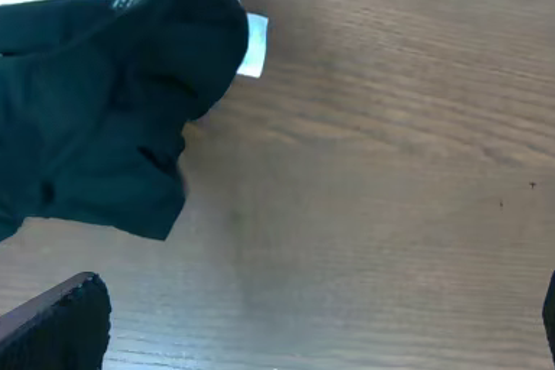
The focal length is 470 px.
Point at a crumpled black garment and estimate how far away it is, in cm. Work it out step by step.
Position in the image: (26, 114)
Opposite edges: (31, 2), (57, 217)
Span in pixels = √((57 - 31)² + (217 - 2)²) = 217 px
Real span ≈ 14.6 cm
Depth = focal length × real span / span in pixels = 470 × 14.6 / 217 = 31.6 cm
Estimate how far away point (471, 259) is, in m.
0.390
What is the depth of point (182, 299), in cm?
33.4
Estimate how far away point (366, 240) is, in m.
0.374
